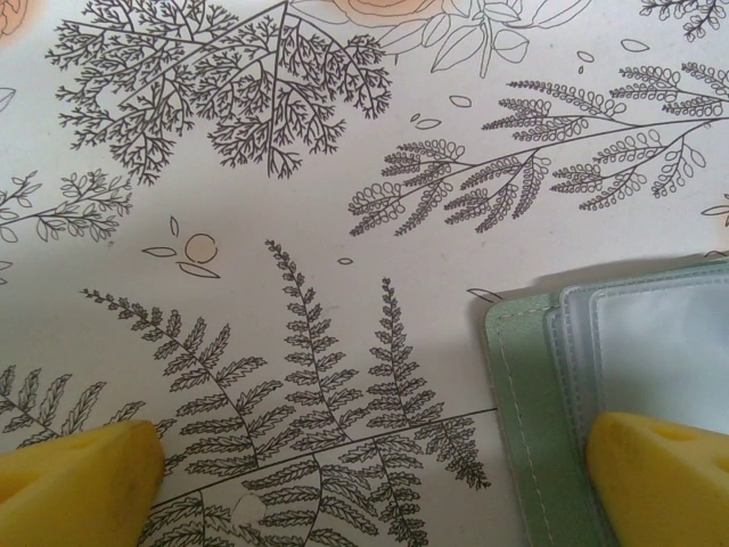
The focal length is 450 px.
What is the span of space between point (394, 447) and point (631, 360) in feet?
0.182

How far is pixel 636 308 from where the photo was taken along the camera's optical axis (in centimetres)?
9.8

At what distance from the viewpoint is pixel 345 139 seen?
0.353ft

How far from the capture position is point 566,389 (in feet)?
0.315

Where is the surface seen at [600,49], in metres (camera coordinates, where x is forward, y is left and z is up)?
(0.112, -0.059, 0.057)

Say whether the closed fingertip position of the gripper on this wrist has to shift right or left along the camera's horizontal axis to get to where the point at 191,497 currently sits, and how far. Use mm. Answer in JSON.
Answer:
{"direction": "left", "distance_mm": 39}

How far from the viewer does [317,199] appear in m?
0.105

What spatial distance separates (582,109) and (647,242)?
0.036 metres

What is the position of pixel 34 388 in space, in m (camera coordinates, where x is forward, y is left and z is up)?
(0.097, 0.074, -0.025)

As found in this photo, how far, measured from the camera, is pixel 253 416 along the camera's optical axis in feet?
0.316

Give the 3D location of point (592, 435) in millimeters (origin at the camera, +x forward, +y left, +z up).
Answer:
(93, -48, -34)

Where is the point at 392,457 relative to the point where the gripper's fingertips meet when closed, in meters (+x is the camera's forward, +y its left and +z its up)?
(0.001, -0.003, -0.005)

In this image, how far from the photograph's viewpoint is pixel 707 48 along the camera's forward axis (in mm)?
112

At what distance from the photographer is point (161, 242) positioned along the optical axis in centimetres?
10.3

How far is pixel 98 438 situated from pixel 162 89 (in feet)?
0.267

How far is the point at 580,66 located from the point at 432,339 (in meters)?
0.079

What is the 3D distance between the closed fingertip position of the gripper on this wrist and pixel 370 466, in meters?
0.007

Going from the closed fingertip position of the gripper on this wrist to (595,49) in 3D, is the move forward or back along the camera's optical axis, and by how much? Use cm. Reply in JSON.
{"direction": "forward", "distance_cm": 1.8}

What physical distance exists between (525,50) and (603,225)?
0.048 m

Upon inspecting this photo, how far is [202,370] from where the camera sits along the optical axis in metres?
0.098

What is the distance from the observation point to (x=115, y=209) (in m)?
0.104

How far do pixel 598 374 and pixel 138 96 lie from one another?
0.127 meters
